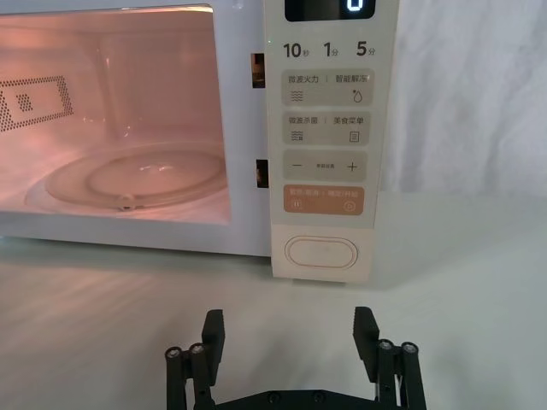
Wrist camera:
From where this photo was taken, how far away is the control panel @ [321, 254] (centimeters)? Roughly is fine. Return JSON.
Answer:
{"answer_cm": 27}
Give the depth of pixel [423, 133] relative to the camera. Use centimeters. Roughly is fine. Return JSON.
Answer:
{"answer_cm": 52}
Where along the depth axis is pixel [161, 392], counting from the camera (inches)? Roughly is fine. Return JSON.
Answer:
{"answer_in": 8}
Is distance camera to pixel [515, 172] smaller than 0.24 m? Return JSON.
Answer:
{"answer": false}
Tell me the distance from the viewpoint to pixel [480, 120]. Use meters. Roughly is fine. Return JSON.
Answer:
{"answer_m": 0.49}
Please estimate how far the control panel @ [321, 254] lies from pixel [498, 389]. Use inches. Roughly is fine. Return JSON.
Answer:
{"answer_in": 6}
